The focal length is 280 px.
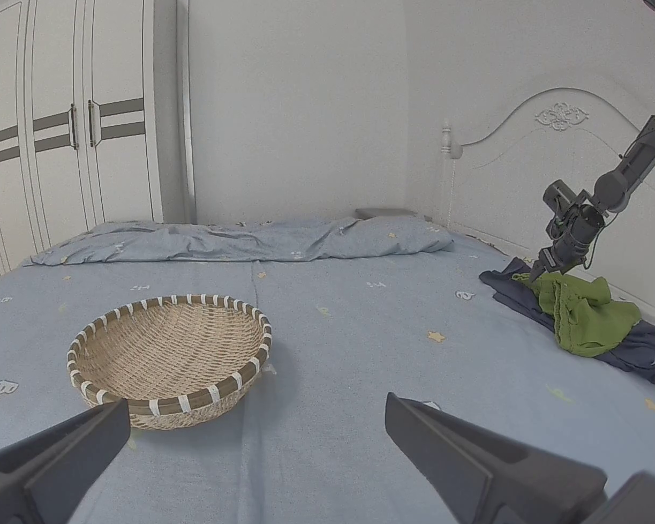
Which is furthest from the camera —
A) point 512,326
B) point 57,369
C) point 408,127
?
point 408,127

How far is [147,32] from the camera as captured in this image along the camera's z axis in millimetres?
912

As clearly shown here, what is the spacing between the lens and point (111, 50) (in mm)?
874

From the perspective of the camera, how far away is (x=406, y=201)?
2.106m

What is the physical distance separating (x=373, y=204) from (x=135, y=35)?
1.815 m

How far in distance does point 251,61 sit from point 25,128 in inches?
56.47

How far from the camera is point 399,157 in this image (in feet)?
6.614

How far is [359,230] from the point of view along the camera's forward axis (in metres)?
1.052

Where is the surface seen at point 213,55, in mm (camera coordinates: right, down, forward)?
(-666, -1359, 1444)

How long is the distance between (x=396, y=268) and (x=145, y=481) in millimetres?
805

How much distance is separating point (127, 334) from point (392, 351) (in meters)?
0.441

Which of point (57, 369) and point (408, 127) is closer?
point (57, 369)

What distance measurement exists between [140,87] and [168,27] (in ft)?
1.869

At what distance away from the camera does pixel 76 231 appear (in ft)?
3.565

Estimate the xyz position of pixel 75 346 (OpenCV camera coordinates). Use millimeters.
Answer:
(-314, 111, 251)

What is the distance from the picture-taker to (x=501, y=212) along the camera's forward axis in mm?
1186

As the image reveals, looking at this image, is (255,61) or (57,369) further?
(255,61)

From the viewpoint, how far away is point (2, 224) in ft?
2.956

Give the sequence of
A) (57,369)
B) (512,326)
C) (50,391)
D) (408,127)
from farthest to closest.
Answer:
(408,127) > (512,326) > (57,369) > (50,391)

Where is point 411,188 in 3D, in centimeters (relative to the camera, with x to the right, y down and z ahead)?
(62.4, -53.3, 203.5)

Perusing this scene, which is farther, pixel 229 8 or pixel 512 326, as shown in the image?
pixel 229 8

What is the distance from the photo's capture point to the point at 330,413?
12.73 inches

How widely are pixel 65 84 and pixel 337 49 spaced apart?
169.0cm
